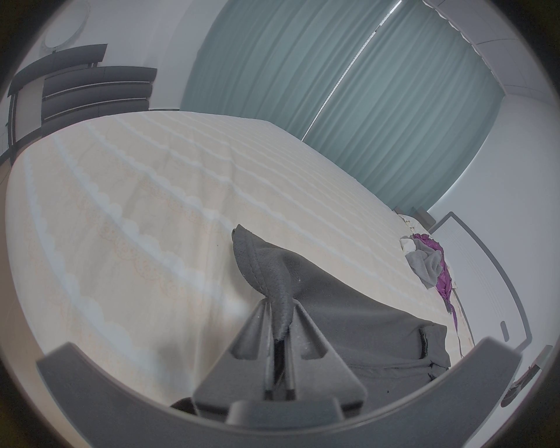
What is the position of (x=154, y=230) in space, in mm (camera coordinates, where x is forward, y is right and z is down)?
(123, -123, 6)

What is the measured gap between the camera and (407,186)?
4.409ft

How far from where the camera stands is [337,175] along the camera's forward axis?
80.4 cm

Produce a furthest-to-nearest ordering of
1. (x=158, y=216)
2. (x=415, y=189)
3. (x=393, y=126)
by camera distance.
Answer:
(x=415, y=189), (x=393, y=126), (x=158, y=216)

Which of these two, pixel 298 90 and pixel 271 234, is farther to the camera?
pixel 298 90

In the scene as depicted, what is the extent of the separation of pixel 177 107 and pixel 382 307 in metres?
2.489

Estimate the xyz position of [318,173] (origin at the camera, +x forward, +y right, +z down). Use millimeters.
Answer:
(593, 161, -210)

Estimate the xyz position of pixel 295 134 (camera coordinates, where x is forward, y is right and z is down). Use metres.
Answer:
(1.388, 0.159, -0.911)

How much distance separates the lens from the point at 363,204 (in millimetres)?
648

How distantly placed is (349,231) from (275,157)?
309 mm

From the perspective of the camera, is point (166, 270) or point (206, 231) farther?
point (206, 231)

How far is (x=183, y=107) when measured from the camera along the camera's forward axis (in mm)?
1429

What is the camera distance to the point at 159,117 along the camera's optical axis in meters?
0.289

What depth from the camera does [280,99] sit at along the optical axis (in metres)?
1.228

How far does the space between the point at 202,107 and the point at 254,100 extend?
0.674 metres

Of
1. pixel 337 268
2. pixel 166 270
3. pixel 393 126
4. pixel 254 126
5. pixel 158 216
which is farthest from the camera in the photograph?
pixel 393 126

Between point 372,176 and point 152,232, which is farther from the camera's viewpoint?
point 372,176

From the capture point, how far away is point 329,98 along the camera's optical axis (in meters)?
1.119

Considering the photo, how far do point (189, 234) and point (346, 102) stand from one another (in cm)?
165.2

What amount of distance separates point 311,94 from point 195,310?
1.699 metres

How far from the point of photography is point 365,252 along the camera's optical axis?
31.5 centimetres

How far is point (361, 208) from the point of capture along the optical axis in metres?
0.570

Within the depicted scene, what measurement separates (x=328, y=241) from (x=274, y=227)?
0.110 metres
